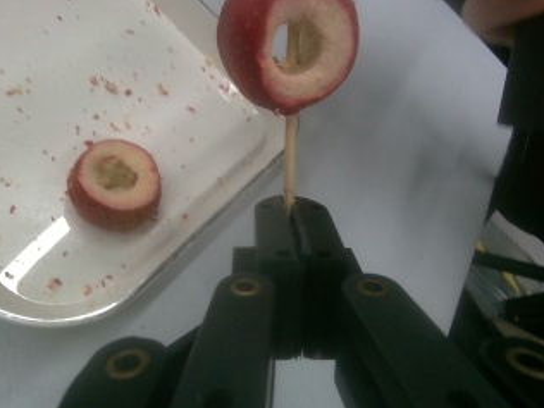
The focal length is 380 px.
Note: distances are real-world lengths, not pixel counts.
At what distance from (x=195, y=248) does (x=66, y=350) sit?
0.182ft

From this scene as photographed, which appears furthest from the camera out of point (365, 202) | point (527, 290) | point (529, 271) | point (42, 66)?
point (527, 290)

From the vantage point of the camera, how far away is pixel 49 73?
0.142 metres

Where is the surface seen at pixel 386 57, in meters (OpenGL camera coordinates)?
(0.088, 0.113, -0.292)

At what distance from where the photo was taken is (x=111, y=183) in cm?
12.1

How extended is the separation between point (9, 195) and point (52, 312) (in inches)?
1.65

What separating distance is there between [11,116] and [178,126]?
62mm

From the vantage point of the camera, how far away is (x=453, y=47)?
1.203 ft

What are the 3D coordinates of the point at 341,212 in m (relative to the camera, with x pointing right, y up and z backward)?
(0.036, -0.005, -0.196)

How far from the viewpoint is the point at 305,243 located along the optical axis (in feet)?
0.287

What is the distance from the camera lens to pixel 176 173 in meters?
0.153

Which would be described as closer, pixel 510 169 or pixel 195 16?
pixel 195 16

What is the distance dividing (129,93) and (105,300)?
88 millimetres

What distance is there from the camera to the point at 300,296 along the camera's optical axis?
3.15 inches

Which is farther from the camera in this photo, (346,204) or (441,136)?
(441,136)

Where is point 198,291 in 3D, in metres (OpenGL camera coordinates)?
(-0.028, -0.033, -0.139)

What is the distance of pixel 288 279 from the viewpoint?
0.079m

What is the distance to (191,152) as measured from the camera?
16.1cm

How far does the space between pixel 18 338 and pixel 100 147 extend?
6.4 cm

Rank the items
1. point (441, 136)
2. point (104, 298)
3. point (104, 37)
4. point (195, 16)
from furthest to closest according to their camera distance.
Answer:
1. point (441, 136)
2. point (195, 16)
3. point (104, 37)
4. point (104, 298)

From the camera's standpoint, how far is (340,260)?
0.081 metres

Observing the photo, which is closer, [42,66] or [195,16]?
[42,66]

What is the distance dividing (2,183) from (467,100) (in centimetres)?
34.4
